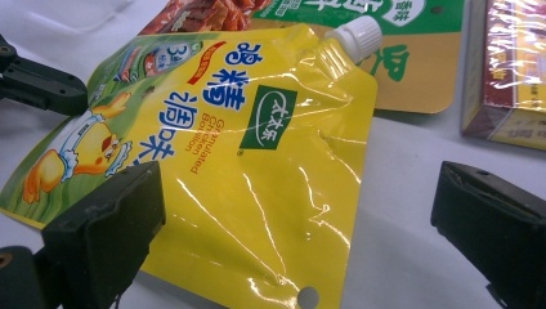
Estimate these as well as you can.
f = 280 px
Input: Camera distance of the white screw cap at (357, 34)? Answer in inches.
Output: Around 5.9in.
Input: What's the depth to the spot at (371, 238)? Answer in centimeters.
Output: Around 12.0cm.
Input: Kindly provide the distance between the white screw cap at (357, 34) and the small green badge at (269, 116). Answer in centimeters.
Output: Around 6.8cm.
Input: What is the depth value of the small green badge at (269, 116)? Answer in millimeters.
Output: Around 133mm.
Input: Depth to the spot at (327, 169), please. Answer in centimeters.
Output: Around 12.3cm.
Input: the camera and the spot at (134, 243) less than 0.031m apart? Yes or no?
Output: No.
